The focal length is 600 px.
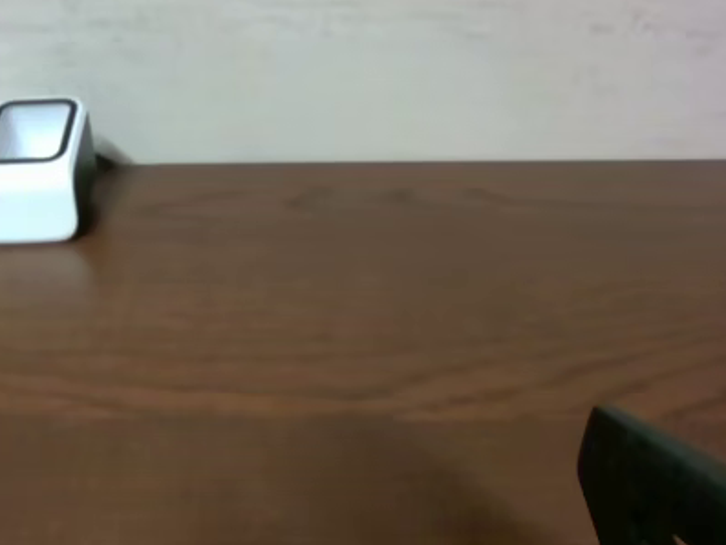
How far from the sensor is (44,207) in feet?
1.407

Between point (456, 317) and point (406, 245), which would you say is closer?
point (456, 317)

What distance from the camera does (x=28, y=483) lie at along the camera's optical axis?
0.886 feet

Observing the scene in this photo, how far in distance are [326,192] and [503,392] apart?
27.2 centimetres

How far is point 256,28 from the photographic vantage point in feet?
1.709

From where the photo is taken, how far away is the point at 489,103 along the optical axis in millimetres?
584

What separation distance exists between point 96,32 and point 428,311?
1.281 feet

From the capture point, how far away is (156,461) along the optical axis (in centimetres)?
28.8

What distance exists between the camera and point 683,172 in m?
0.627

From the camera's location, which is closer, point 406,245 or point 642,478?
point 642,478

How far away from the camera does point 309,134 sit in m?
0.582

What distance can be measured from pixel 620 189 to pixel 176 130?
1.396ft

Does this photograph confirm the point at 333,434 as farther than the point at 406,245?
No

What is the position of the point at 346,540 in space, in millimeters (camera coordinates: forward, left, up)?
(264, 8, -117)

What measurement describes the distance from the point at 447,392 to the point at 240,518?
136mm

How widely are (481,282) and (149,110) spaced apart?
1.155 feet

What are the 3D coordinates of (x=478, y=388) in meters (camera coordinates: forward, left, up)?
(0.351, -0.063, -0.065)

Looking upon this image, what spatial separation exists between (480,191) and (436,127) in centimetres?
7.8

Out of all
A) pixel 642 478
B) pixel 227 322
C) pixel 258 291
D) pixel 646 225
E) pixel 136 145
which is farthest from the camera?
pixel 136 145

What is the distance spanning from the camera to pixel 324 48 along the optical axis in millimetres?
538

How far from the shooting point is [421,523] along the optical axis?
275 mm

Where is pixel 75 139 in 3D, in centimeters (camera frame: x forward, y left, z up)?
(44.5, 23.0, 10.7)

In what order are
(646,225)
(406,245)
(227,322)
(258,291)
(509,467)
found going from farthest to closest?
1. (646,225)
2. (406,245)
3. (258,291)
4. (227,322)
5. (509,467)
